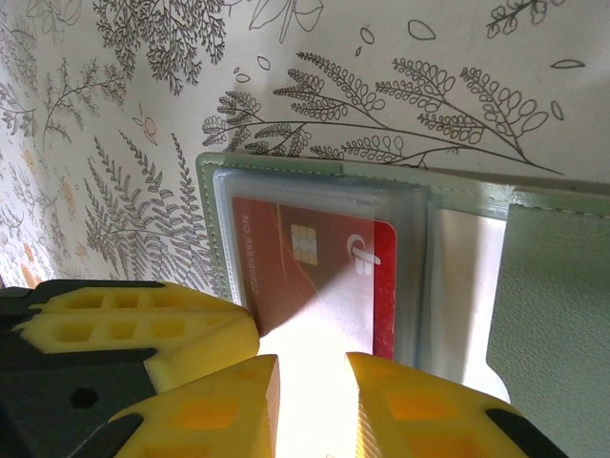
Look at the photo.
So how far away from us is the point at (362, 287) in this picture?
roughly 3.7in
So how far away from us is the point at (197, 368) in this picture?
roughly 4.0in
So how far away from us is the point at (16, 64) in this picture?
roughly 8.9in
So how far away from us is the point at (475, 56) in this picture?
roughly 3.0in
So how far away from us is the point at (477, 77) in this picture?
roughly 3.0in
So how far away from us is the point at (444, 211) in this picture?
roughly 3.4in
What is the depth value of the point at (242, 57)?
roughly 4.5in
